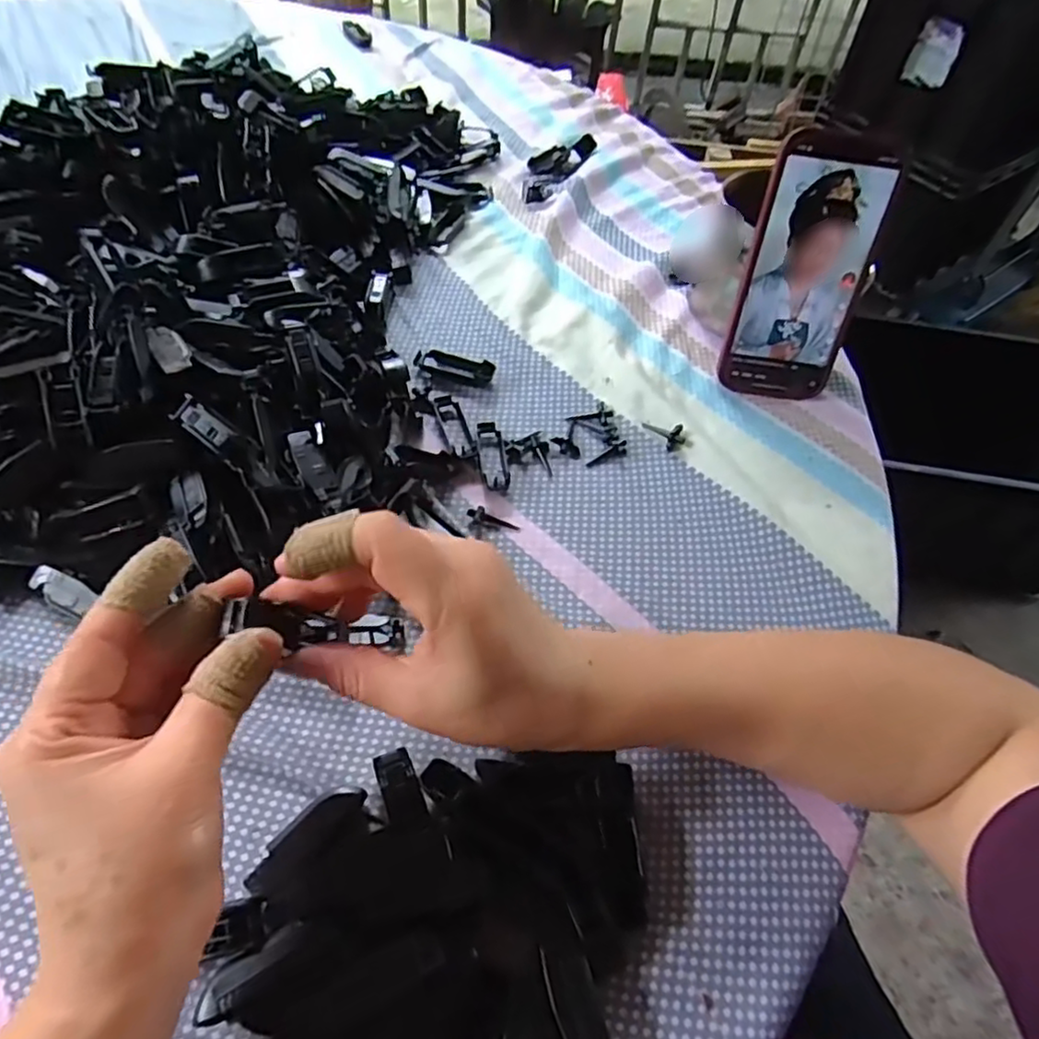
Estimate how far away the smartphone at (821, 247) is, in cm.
41.8
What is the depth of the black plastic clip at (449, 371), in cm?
44.2
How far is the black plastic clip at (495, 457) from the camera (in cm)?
40.2
